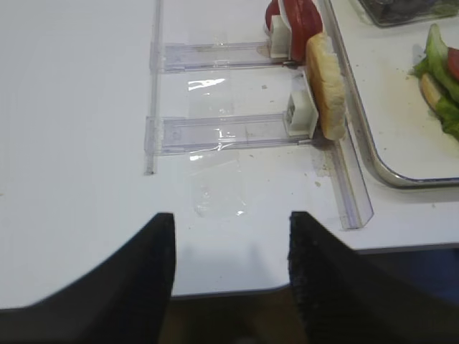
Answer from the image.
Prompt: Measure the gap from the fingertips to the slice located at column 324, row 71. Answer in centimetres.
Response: Around 18.1 centimetres, I'd say.

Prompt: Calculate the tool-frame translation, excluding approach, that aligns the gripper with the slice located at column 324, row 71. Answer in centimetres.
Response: You'd move 7.0 centimetres right and 3.3 centimetres up.

